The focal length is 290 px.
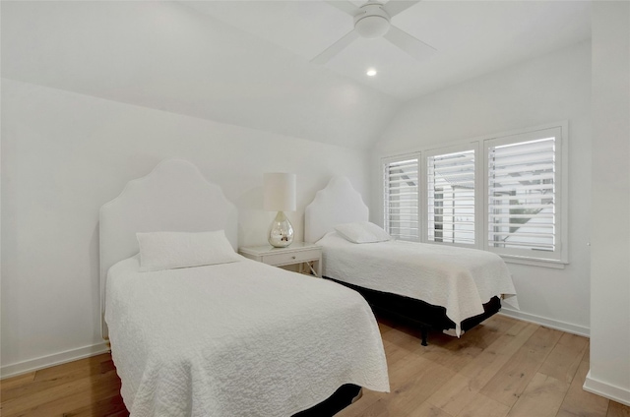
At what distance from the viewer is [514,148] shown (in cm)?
298

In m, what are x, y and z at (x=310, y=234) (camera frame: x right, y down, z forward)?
(-0.05, 0.32, 3.50)

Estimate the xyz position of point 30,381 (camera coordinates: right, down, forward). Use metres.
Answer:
(-1.89, 1.14, 1.89)

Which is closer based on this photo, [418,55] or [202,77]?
[418,55]

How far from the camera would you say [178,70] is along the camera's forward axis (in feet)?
7.80

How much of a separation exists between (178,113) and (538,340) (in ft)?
12.4

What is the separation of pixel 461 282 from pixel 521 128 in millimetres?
1880

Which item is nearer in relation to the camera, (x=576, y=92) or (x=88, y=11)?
(x=88, y=11)

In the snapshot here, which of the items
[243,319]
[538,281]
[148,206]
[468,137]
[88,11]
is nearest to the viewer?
[243,319]

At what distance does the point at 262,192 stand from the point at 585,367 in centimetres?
308

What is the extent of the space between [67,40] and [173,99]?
752 mm

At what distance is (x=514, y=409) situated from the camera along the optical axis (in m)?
1.61

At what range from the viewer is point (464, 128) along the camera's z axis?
3395mm

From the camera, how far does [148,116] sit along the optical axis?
2.48 meters

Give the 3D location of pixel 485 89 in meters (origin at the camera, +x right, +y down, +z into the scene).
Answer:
(1.92, -1.33, 3.21)

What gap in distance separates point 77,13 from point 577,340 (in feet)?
14.9

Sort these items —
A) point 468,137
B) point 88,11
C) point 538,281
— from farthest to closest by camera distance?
point 468,137, point 538,281, point 88,11

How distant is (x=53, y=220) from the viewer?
208 centimetres

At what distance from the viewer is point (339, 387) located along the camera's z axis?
4.36ft

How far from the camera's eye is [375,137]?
14.0 ft

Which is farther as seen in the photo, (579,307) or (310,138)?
(310,138)

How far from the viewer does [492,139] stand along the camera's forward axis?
3.13 m

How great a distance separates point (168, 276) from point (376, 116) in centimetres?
325
